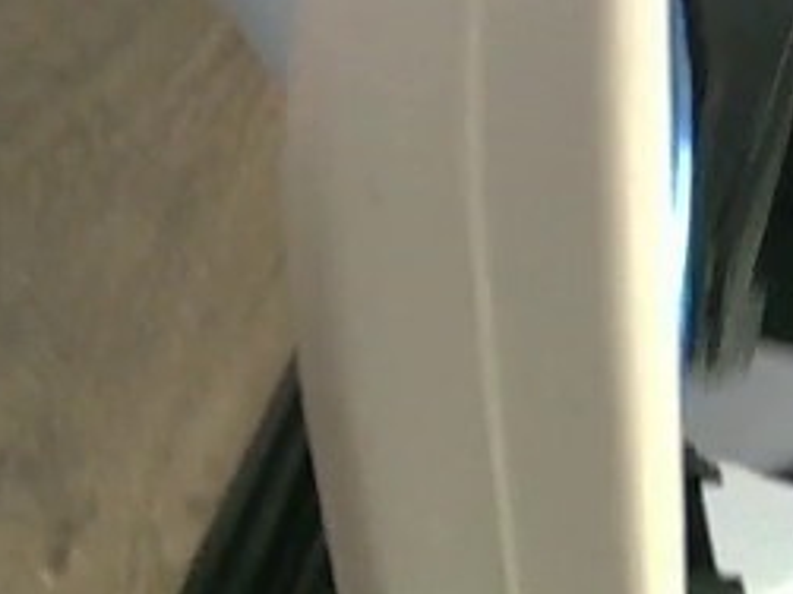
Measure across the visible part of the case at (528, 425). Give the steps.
Physical span ≈ 1.5 cm
Edges: (311, 437), (681, 418)
Apparent span = sqrt((681 - 311)^2 + (437 - 418)^2) = 370 px
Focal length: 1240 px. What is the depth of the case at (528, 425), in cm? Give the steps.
Depth = focal length * physical span / apparent span = 1240 * 1.5 / 370 = 5.0 cm
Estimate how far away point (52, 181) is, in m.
0.46
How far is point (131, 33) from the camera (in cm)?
53.9
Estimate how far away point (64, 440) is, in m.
0.41
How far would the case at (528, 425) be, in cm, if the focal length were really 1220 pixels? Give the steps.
Depth = focal length * physical span / apparent span = 1220 * 1.5 / 370 = 4.9 cm
